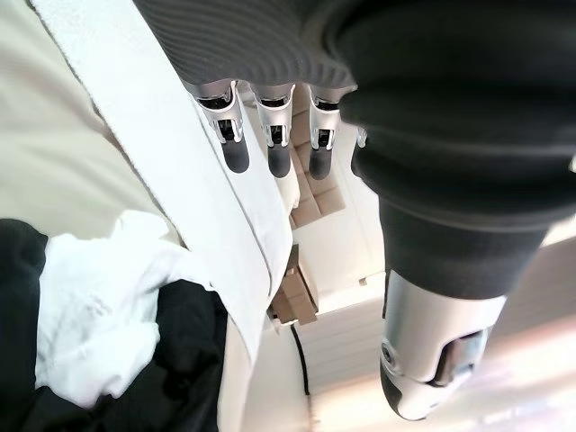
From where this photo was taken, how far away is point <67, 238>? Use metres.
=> about 0.283 m
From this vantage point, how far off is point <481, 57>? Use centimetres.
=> about 4.2 cm
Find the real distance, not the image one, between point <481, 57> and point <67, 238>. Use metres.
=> about 0.352 m
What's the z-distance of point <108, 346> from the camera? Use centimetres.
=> about 23.9 cm
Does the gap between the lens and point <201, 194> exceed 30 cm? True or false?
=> true
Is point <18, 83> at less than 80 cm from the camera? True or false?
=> true
